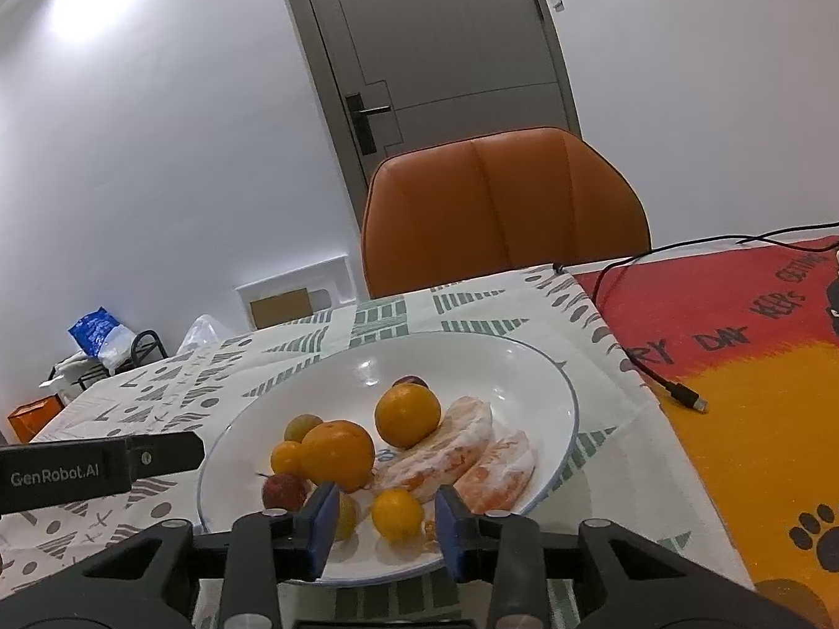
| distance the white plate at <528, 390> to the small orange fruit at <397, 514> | 4 inches |
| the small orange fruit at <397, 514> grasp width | 1 inch |
